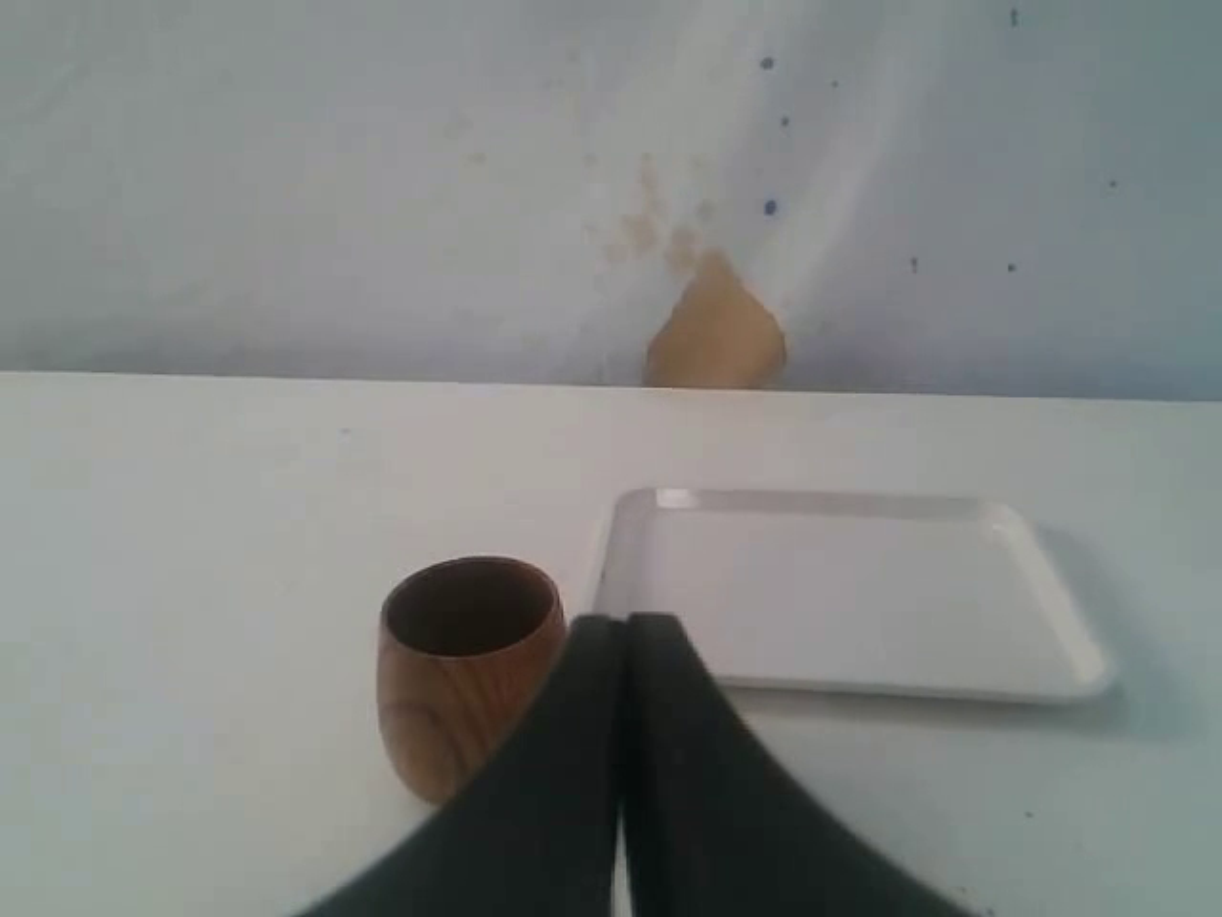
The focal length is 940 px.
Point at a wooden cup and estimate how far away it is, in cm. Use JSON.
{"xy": [468, 661], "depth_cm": 31.6}
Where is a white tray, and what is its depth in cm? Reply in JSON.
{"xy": [850, 593], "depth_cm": 48.4}
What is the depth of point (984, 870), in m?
0.332
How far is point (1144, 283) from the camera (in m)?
0.709
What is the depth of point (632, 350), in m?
0.767
